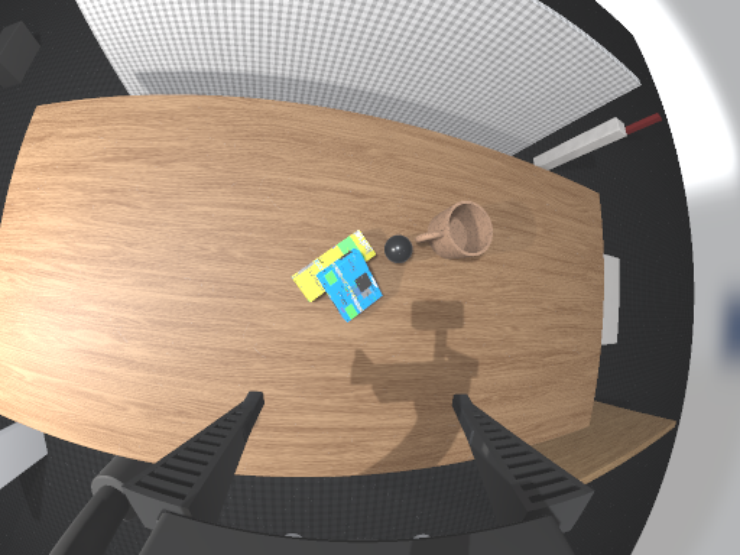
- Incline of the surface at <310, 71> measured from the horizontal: 90°
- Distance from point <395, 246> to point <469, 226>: 0.142 m
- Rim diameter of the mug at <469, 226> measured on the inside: 0.071 m
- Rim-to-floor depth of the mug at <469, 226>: 0.060 m
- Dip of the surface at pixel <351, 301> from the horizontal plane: 25°
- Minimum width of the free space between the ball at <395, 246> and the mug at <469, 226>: 0.007 m
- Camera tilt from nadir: 16°
